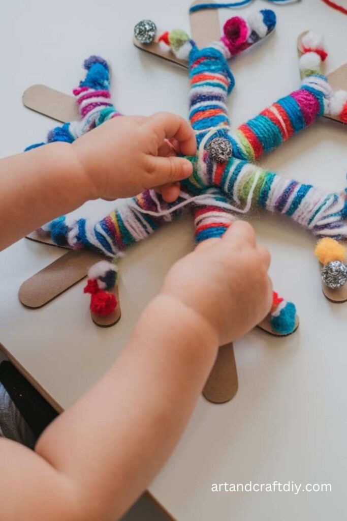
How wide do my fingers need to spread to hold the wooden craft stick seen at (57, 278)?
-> 1.9 centimetres
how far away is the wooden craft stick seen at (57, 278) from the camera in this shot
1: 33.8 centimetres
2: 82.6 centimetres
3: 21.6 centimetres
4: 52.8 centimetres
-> 4
